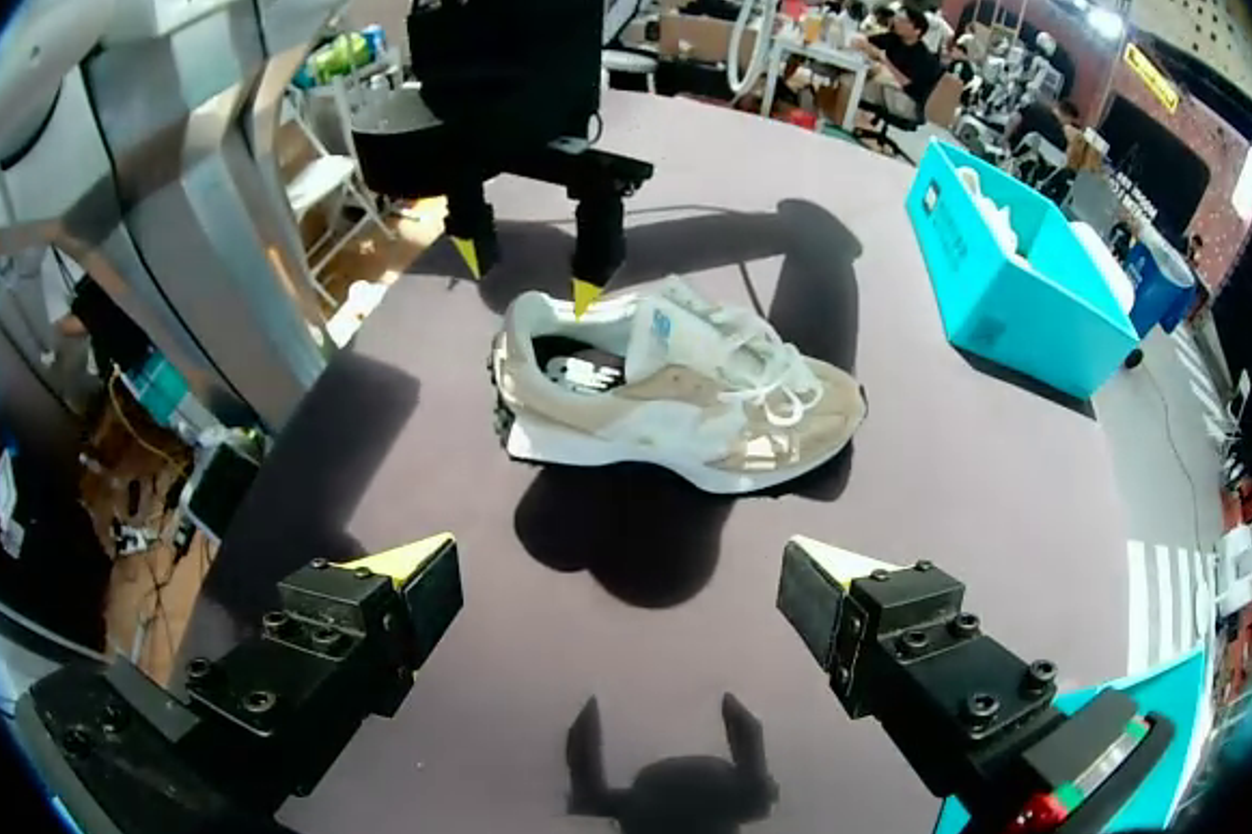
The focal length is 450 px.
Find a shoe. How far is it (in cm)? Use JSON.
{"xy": [682, 382], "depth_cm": 27.6}
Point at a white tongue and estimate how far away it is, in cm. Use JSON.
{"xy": [671, 332], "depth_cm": 27.8}
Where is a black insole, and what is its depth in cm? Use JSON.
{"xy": [589, 371], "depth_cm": 34.2}
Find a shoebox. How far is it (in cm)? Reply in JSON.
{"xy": [1007, 324], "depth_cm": 38.8}
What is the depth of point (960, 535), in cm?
30.7
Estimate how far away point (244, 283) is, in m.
0.47
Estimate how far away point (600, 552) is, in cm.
30.4
